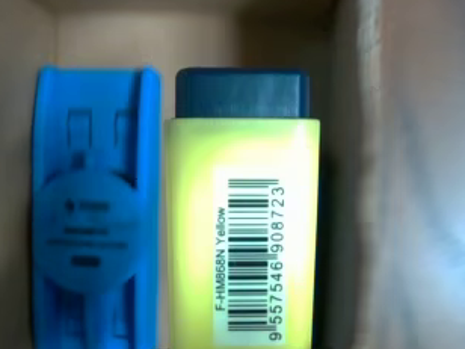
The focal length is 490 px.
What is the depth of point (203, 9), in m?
0.220
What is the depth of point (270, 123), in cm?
7.7
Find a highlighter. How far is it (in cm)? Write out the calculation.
Location: (240, 130)
Edge pixels: (169, 271), (313, 271)
Apparent size = 313 - 169 = 144 px
Actual size ~ 2.4 cm
Distance from the camera = focal length * actual size / apparent size = 490 * 2.4 / 144 = 8.2 cm
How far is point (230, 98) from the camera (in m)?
0.079
